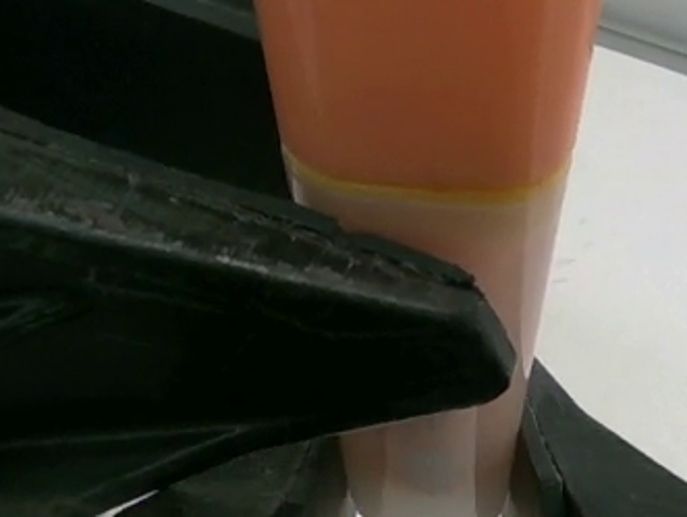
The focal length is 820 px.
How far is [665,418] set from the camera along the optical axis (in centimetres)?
44.0

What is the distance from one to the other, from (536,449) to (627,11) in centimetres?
72.3

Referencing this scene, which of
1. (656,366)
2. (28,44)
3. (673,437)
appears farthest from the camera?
(656,366)

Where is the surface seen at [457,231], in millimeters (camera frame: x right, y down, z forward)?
(10, -2, 72)

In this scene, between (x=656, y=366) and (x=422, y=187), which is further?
(x=656, y=366)

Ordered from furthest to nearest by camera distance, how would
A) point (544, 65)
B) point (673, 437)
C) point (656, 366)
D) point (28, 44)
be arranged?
point (656, 366), point (673, 437), point (28, 44), point (544, 65)

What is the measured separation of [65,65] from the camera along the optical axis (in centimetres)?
8.1

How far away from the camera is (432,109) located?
0.205 feet

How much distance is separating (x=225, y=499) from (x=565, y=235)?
49.5 cm

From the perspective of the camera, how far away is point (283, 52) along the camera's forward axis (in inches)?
2.42

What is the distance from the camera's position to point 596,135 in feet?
1.993

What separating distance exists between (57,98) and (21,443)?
0.111ft

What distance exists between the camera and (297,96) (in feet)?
0.210

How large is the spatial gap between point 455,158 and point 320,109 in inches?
0.45

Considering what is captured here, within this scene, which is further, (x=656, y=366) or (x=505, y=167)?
(x=656, y=366)

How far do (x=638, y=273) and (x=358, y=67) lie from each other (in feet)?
1.606

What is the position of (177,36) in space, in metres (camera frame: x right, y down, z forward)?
(-0.015, -0.021, 0.078)

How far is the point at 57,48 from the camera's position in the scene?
0.262 feet

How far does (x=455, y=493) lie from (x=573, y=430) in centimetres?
2.0

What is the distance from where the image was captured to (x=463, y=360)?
0.242 ft

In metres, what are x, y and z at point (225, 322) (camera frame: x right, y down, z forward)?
(-0.010, 0.005, 0.069)

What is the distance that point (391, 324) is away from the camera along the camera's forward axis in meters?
0.070

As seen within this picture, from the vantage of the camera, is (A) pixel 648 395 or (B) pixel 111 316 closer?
(B) pixel 111 316
